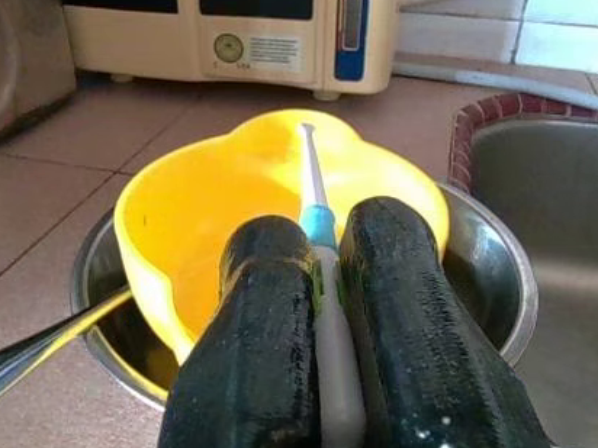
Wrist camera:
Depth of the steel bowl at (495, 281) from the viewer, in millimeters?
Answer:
Roughly 214 millimeters.
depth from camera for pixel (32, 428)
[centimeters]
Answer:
It's roughly 18.2 centimeters from the lens.
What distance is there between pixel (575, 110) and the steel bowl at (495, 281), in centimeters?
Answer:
That's roughly 26.4 centimeters.
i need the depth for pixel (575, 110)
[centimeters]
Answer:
Estimated at 42.2 centimeters.
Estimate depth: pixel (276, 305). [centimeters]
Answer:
7.1 centimeters from the camera.
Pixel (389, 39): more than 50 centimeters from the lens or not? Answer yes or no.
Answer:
no
